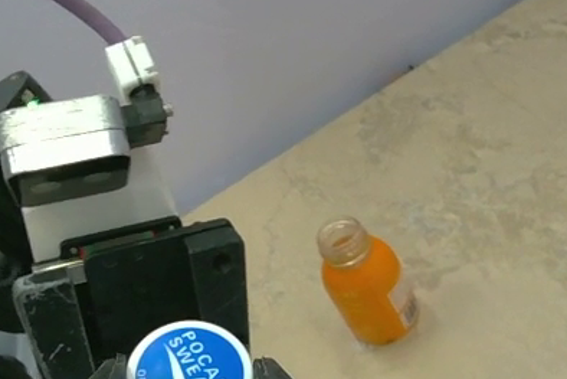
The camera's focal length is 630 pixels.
- To keep the bottle at (366,280) from colliding with the blue-white cap at (187,366), which sideways direction in the image should it not be moved, left or right?
= left
- As the camera sees it, on which side, right or left, is the bottle at (366,280) free to be touched without a sideways swipe also catching the blue-white cap at (187,366)?
= right
